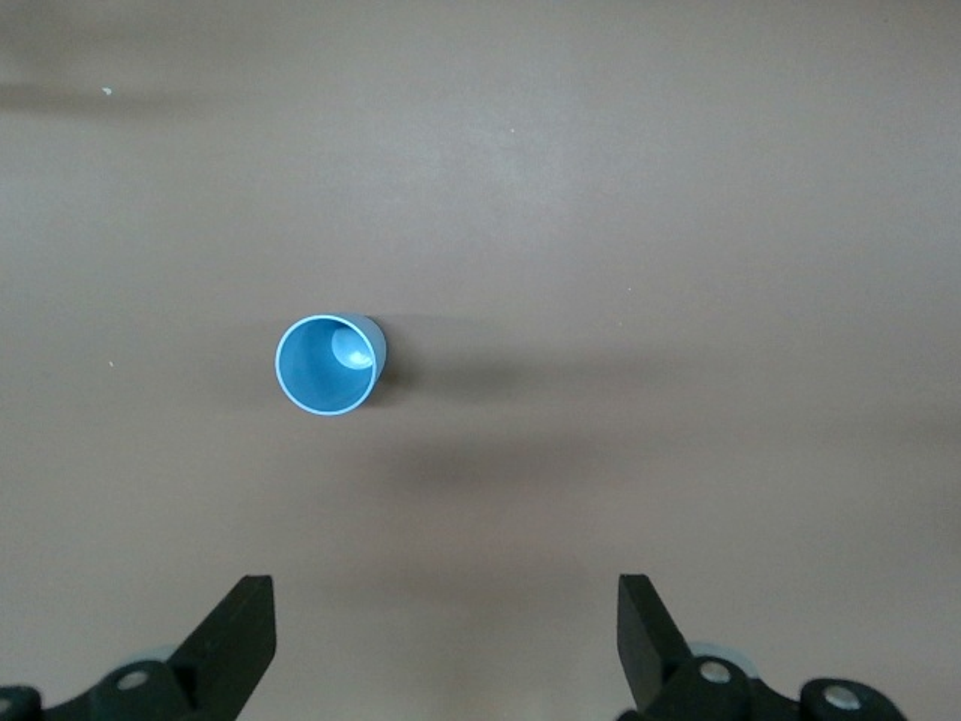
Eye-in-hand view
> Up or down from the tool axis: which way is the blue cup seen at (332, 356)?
Up.
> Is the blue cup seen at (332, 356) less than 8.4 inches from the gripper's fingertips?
Nope.
